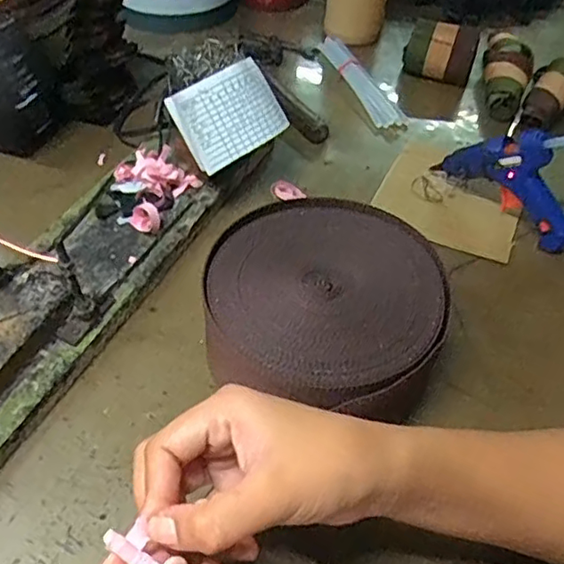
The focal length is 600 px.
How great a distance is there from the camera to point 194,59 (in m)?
0.513

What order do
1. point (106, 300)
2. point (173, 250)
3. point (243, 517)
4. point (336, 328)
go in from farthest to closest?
1. point (173, 250)
2. point (106, 300)
3. point (336, 328)
4. point (243, 517)

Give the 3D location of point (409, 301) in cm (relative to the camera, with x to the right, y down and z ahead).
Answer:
(8.3, 1.2, 39.0)

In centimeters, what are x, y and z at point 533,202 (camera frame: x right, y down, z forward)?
(22.7, -7.2, 54.1)

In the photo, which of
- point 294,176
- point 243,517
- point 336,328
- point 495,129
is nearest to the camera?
point 243,517

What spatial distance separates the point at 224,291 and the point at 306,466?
0.537ft

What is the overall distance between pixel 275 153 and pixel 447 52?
26.0 centimetres

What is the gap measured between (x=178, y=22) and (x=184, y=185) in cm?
34.2

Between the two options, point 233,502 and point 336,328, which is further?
point 336,328

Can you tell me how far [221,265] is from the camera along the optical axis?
0.406 meters

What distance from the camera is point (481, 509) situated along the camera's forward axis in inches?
11.71

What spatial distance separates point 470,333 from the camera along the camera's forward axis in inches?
18.97

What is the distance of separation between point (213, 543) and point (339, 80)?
0.620 metres

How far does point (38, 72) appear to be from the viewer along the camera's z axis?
581 mm

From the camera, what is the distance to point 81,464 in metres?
0.395

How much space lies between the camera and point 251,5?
33.76 inches

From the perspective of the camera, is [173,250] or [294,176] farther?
[294,176]

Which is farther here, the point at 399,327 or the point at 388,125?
the point at 388,125

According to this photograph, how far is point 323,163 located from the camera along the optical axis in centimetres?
62.3

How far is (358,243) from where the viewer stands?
1.386ft

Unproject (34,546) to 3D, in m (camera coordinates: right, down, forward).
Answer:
(-0.148, 0.158, 0.358)

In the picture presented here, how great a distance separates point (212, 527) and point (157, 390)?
0.702 feet

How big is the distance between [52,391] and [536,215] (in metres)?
0.437
